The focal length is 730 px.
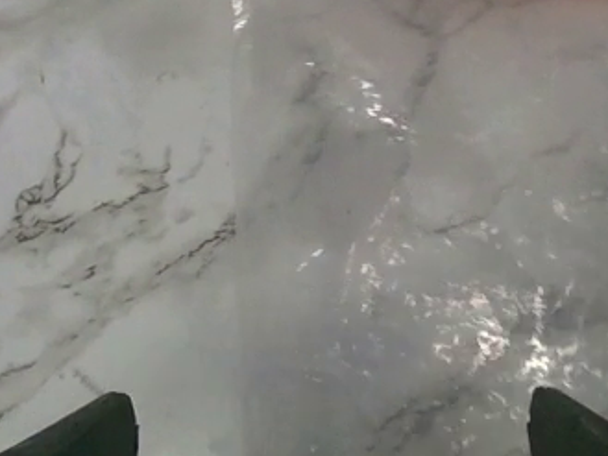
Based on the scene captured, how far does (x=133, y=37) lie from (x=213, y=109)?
3.4cm

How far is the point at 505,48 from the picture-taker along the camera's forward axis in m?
0.224

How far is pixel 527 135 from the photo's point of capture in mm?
218

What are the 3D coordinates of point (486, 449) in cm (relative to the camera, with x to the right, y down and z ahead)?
(5.3, 6.4, 20.1)

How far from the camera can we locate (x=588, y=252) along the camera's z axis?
21.0 centimetres

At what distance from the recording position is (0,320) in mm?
218

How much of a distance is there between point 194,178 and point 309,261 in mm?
42

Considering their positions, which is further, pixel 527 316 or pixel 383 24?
pixel 383 24

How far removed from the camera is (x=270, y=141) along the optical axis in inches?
8.79

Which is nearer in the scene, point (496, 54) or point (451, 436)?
point (451, 436)

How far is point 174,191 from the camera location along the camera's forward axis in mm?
222

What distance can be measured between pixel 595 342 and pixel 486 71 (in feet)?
0.288

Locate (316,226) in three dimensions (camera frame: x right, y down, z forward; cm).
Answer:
(0.4, 0.0, 21.7)

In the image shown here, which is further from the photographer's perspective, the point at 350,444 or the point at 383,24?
the point at 383,24

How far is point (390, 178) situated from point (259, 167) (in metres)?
0.039

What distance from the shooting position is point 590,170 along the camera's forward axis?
0.215 metres

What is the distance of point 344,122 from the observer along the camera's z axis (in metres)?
0.223

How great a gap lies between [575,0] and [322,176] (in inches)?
3.75

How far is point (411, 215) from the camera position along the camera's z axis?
0.216 metres

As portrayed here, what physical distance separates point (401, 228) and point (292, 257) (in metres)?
0.033

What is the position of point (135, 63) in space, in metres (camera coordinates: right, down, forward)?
(-0.051, -0.049, 0.231)
